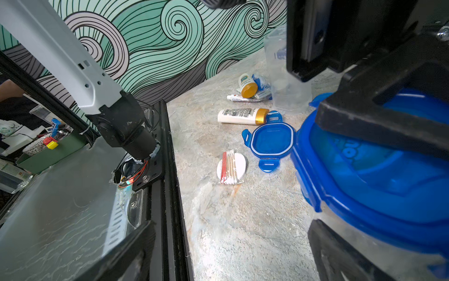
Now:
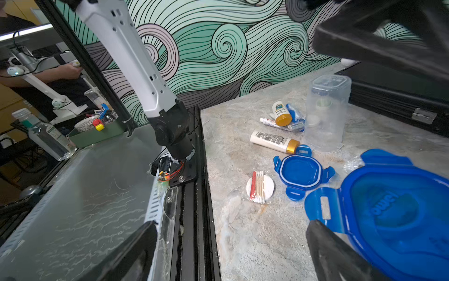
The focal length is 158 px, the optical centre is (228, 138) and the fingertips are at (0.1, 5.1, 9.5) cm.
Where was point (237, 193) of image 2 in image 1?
[208, 180]
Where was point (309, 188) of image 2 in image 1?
[283, 154]
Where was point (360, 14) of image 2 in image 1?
out of view
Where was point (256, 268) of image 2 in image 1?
[233, 257]
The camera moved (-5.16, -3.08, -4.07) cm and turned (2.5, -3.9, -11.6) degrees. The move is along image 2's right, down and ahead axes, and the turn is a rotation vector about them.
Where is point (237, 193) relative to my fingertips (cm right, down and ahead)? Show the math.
Match in image 1: (208, 180)
Lens distortion: small
With the camera's turn undone = (208, 180) rotated by (-2.5, 3.9, 11.6) degrees = (210, 183)
Disparity in x = 210 − 237 = -27 px
Pixels from centre = 210 − 228 = -18 px
Depth = (focal length × move right − pixels from centre × move ahead) / disparity = (158 × (-5.16) − (-18) × (-4.07)) / (-27) = (-815.28 − 73.26) / (-27) = -888.54 / (-27) = 32.9 cm
Right of the camera ≈ 1.8 cm
Down from the camera ≈ 10.7 cm
From the fingertips = (right, down, depth) − fingertips = (1.8, 10.7, 32.9) − (0.1, 5.1, 9.5) = (1.7, 5.6, 23.4) cm
Between the fingers? no
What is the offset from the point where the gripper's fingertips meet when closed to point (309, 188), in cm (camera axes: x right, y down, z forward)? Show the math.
Match in image 1: (283, 154)
Lens distortion: small
With the camera's turn undone = (283, 154) rotated by (-2.5, 3.9, 11.6) degrees = (290, 174)
Disparity in x = 290 − 309 = -19 px
Pixels from centre = 290 − 228 = 62 px
Depth = (focal length × move right − pixels from centre × move ahead) / disparity = (158 × (-5.16) − 62 × (-4.07)) / (-19) = (-815.28 − (-252.34)) / (-19) = -562.94 / (-19) = 29.6 cm
Right of the camera ≈ 15.2 cm
Down from the camera ≈ 8.6 cm
From the fingertips = (right, down, depth) − fingertips = (15.2, 8.6, 29.6) − (0.1, 5.1, 9.5) = (15.1, 3.5, 20.1) cm
Between the fingers? no
